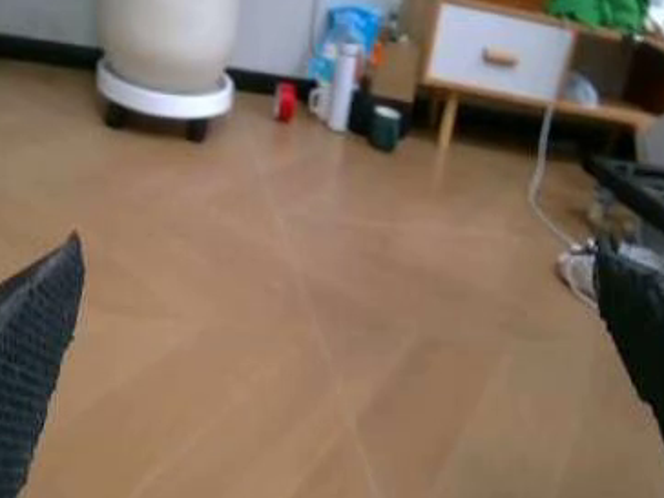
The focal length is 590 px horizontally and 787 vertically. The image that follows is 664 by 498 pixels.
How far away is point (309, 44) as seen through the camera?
2081mm

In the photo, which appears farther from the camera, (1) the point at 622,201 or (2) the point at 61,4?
(2) the point at 61,4

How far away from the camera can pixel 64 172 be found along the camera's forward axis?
1302 millimetres

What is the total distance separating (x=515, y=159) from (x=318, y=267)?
3.634ft

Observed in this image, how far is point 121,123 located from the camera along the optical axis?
157.9 centimetres

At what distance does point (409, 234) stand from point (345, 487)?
0.725 m

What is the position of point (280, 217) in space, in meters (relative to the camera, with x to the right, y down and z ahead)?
(-0.123, -0.053, 1.363)

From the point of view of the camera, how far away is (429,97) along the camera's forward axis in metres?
2.157

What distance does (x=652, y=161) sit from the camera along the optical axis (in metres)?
2.015

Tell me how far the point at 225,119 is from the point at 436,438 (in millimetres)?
1135

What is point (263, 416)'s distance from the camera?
85.0cm

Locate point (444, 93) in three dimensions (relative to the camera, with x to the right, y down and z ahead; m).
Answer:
(0.365, -0.384, 1.999)

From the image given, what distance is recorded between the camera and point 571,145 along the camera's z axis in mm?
2362

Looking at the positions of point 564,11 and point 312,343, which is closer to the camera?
point 312,343

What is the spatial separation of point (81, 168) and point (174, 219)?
28.1 cm

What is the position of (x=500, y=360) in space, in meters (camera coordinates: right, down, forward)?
(0.305, 0.153, 1.112)

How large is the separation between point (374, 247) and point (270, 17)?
0.947 m

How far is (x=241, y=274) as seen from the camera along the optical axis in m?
1.136

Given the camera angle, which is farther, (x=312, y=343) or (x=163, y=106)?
(x=163, y=106)

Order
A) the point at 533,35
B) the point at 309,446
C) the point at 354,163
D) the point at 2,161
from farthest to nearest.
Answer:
1. the point at 533,35
2. the point at 354,163
3. the point at 2,161
4. the point at 309,446

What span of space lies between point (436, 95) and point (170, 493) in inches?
63.08

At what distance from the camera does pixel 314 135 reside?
6.104 feet

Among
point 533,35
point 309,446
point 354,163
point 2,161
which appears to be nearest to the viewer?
point 309,446
